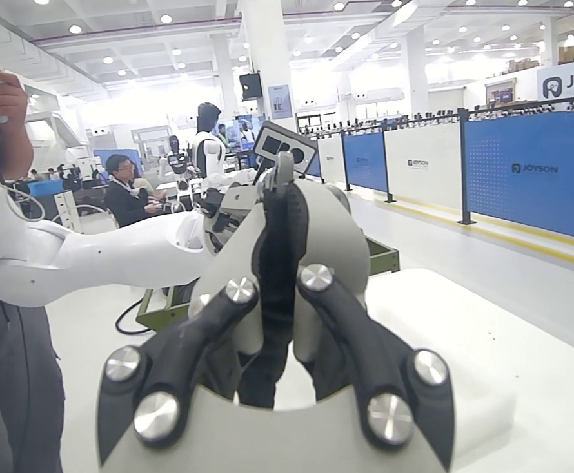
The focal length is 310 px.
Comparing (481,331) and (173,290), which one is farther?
(173,290)

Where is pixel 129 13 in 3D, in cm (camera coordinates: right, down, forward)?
(-401.2, -568.9, 712.7)

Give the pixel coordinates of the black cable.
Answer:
(278, 261)

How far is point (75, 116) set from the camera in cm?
763.1

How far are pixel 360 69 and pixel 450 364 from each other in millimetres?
9097

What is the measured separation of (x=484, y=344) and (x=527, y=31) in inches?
410.16

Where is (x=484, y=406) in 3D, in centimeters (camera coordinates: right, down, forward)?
(22.0, 18.9, 35.2)

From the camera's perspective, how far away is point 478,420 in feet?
1.135

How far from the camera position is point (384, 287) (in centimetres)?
71.1

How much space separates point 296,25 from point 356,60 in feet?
6.510

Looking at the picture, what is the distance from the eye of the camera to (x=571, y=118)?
205.1cm

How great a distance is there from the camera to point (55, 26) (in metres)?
7.004

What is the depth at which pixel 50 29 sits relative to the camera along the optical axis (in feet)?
23.273

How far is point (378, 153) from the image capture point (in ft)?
13.675

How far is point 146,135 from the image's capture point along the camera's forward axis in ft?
23.979

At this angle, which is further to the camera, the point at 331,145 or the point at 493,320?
the point at 331,145

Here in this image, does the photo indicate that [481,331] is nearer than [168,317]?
Yes

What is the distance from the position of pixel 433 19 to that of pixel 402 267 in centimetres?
804.5
